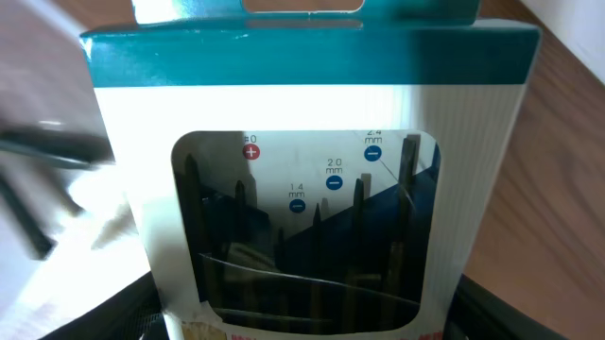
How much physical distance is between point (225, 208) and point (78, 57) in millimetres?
265

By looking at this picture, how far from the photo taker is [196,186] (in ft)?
0.22

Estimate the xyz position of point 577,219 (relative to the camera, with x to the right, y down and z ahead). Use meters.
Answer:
(0.278, 0.051, 0.304)

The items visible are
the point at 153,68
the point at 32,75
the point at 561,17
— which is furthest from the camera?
the point at 561,17

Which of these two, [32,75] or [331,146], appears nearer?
[331,146]

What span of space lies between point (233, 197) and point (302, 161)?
1.8cm

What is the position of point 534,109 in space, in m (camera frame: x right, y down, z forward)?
(0.221, -0.056, 0.286)

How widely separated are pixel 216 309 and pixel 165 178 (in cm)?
3.6

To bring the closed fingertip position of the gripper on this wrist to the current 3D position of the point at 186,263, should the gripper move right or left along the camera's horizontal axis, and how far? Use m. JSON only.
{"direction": "left", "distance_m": 0.026}

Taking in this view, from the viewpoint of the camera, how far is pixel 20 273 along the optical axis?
271 mm

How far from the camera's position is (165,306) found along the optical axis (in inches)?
2.95

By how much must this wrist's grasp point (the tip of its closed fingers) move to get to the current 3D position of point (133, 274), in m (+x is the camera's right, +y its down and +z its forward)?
(-0.152, 0.062, 0.184)

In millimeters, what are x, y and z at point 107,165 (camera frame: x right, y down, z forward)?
(-167, -2, 264)

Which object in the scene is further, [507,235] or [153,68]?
[507,235]

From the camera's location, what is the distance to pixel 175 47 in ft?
0.17

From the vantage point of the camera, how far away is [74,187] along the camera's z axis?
26.5 centimetres

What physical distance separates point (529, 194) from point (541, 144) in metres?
0.05

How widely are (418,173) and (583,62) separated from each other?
1.116 ft

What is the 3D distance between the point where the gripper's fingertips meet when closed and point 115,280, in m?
0.26

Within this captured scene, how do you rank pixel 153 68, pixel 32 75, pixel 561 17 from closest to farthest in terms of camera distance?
1. pixel 153 68
2. pixel 32 75
3. pixel 561 17

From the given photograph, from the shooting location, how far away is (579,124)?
292 mm

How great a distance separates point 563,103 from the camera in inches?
11.33

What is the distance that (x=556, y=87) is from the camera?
0.28 m

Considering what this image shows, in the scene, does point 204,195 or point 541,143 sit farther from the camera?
point 541,143

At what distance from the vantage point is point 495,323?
60mm

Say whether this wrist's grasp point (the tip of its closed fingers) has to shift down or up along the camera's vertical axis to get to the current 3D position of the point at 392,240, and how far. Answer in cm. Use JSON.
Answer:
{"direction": "up", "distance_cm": 1.8}
